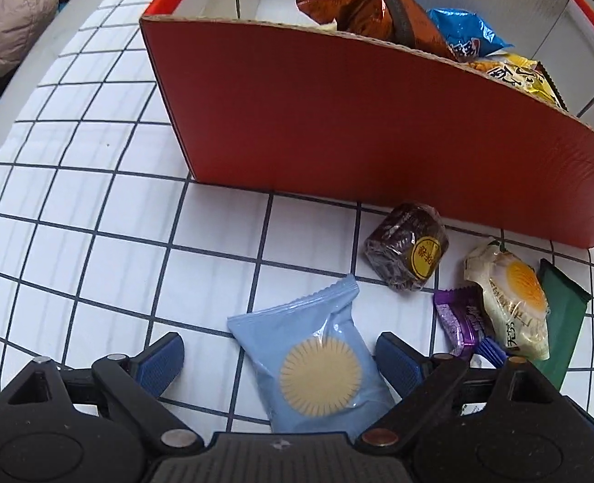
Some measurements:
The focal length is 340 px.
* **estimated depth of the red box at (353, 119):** 4.5 inches.
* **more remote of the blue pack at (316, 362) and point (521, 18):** Point (521, 18).
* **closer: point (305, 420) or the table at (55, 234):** Point (305, 420).
